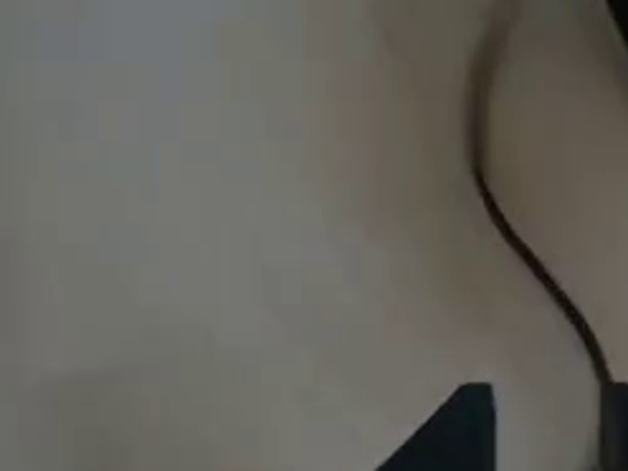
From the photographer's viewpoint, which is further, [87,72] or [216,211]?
[87,72]

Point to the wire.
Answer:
[548, 277]

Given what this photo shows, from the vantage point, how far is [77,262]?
186 millimetres

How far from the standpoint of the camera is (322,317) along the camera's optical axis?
0.167m

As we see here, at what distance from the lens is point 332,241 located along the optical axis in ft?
0.576

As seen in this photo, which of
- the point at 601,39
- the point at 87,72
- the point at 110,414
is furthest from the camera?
the point at 87,72

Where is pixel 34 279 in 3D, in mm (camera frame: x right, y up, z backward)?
(-57, -10, -186)

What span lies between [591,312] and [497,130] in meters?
0.049

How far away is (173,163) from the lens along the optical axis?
19.4 cm

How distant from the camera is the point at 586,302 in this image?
0.510 ft

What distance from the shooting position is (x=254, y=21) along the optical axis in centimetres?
21.2

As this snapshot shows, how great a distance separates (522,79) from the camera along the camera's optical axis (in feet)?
0.615

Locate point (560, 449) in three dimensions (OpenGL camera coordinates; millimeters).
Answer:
(44, -38, -142)

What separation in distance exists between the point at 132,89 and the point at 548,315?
113 mm

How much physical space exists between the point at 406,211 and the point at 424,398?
0.042m

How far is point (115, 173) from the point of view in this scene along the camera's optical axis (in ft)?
0.645

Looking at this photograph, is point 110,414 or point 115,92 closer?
point 110,414

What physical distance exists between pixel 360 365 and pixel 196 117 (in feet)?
0.245
